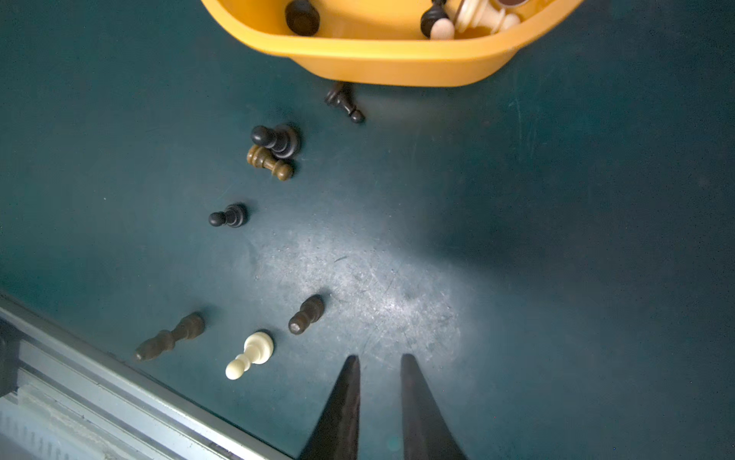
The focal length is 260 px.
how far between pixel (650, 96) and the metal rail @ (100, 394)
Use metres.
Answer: About 0.464 metres, straight-line.
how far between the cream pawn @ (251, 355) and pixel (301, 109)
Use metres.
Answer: About 0.166 metres, straight-line.
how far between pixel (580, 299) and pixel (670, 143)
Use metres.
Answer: About 0.091 metres, straight-line.
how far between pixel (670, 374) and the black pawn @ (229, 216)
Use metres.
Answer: About 0.290 metres, straight-line.
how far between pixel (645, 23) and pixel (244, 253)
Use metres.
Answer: About 0.275 metres, straight-line.
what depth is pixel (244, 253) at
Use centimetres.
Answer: Estimated at 19.6 centimetres.
